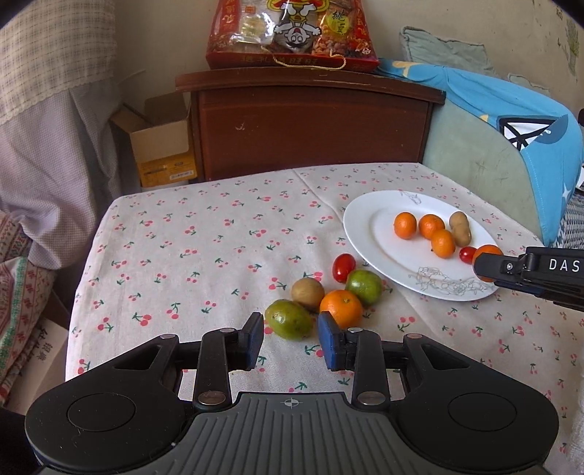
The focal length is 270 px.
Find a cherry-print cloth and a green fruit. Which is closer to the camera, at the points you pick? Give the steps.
Cherry-print cloth: pixel (185, 261), depth ≈ 25.4 cm
Green fruit: pixel (288, 319), depth ≈ 18.8 cm
Depths: 18.8 < 25.4
Closer to the camera: green fruit
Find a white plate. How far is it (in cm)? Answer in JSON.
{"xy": [410, 262], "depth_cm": 26.0}
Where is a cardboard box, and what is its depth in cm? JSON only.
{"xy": [161, 137], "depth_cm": 46.0}
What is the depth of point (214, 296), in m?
0.22
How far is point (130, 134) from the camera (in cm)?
44.2
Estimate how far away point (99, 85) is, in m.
0.36
